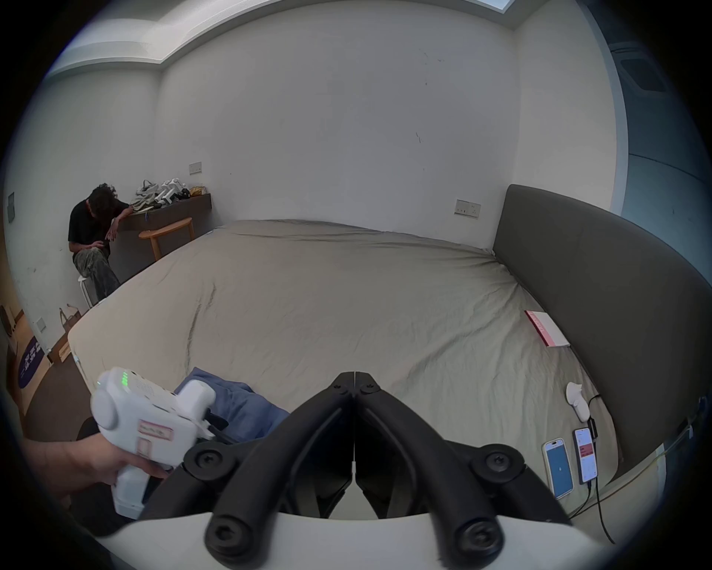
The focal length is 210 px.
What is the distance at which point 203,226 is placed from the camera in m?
1.592

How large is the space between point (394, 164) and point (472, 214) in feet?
2.025

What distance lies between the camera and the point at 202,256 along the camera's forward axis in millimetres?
904

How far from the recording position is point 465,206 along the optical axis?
1.212 m

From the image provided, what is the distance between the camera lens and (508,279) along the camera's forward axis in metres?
0.940

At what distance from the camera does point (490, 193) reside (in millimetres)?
1128

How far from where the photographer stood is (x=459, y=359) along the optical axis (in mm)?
491

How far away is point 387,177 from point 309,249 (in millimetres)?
692

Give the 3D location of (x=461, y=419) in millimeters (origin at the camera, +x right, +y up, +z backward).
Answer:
(221, -280, -347)

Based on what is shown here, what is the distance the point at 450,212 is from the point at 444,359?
1.093 metres

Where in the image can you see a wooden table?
[170,228]

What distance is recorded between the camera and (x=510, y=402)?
36.5 cm

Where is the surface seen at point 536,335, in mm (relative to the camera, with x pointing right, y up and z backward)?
(653, -183, -566)

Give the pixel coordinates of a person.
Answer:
(92, 239)

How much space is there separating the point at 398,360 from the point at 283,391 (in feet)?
0.903

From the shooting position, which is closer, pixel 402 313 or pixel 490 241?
pixel 402 313

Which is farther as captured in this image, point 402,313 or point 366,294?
point 366,294

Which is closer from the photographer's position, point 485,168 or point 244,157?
point 485,168

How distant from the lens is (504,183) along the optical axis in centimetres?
106.6
